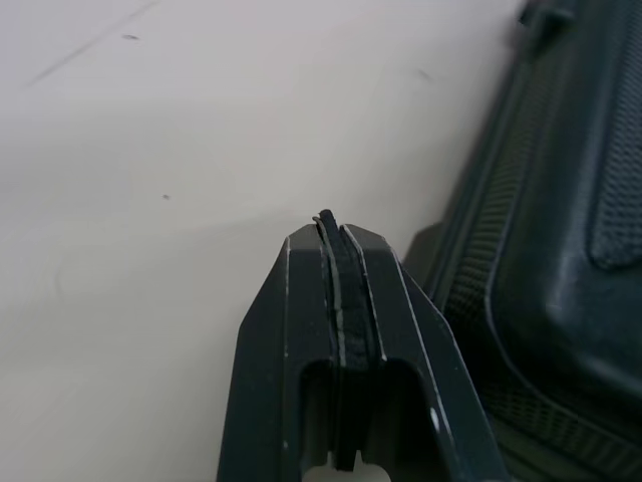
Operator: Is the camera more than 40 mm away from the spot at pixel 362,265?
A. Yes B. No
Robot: A
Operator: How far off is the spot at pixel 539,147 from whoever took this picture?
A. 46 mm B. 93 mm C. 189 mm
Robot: B
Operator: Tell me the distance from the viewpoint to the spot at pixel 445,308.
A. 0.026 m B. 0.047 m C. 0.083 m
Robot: C
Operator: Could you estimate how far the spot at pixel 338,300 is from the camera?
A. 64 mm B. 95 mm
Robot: A
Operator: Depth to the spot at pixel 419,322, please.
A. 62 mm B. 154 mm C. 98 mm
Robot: A
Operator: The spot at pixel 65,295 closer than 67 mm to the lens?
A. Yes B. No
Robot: B
